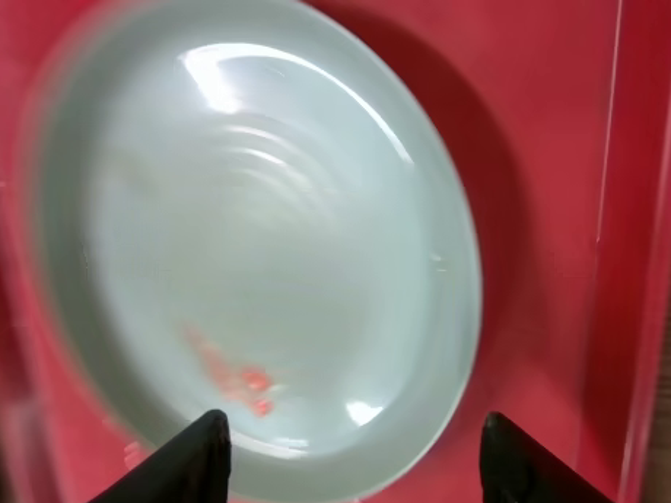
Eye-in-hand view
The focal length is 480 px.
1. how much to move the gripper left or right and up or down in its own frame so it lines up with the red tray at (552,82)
Right 5.3 centimeters; up 6.2 centimeters.
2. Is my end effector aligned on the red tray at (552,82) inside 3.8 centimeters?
No.
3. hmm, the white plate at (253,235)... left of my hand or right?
Left.
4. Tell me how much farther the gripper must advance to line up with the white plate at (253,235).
Approximately 9.2 centimeters.
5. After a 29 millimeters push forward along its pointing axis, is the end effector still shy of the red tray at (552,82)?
Yes.
